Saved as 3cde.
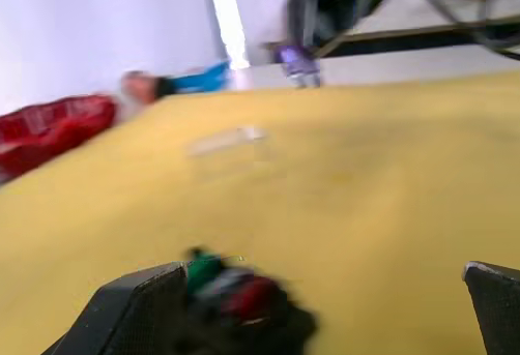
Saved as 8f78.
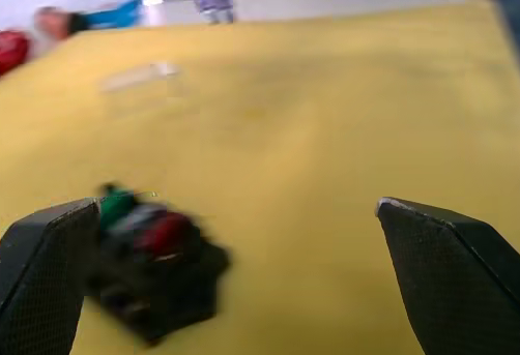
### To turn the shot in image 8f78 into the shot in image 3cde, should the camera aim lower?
no

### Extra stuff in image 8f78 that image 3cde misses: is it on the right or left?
right

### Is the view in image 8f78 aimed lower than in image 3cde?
yes

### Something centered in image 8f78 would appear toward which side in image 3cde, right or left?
right

